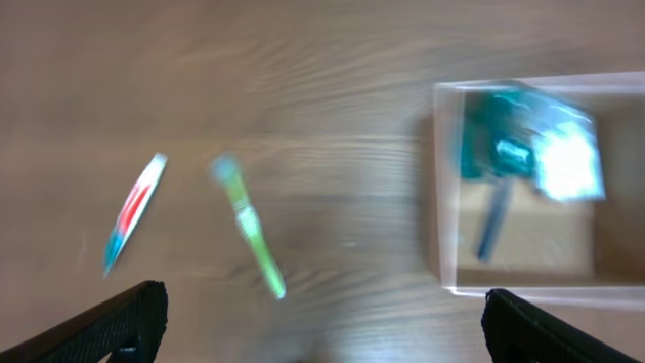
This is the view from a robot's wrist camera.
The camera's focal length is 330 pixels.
### Report the point-to-point distance between the surface at (223, 289) and the surface at (590, 194). Give it in centimetres.
45.0

### Please report the distance between the lens and the surface at (590, 194). Give it in centimetres.
37.6

### What's the distance from my viewpoint to the surface at (592, 298) (centimetres)?
36.7

### need distance the surface at (84, 110) to the surface at (592, 298)
Give it in centimetres.
68.2

### Checking: how far is the surface at (223, 289) from my camera right now (centimetres)?
41.7

### How much distance separates the camera from the surface at (345, 111) (centimetres)?
41.8

### Please tell me the depth of the surface at (610, 318) as seen from the camera. Give it in centimetres.
36.3

